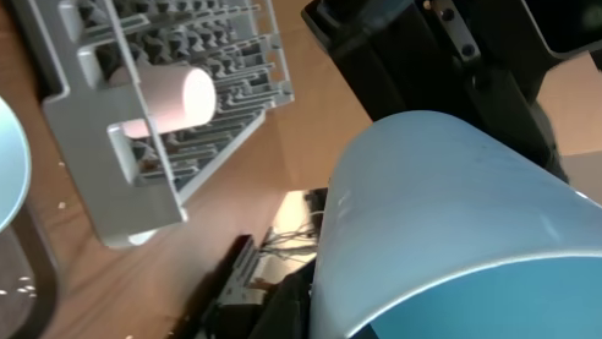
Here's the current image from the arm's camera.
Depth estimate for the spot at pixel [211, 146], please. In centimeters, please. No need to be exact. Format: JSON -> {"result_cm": 53}
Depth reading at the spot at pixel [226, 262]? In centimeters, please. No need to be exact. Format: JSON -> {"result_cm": 67}
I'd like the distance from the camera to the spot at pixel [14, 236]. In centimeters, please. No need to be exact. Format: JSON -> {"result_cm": 33}
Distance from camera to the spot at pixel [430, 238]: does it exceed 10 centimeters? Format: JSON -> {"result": false}
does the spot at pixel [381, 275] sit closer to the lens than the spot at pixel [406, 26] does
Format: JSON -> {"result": true}
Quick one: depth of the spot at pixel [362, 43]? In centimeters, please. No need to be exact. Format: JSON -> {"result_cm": 18}
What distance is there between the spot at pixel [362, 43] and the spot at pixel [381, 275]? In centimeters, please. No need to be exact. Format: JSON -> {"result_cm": 14}
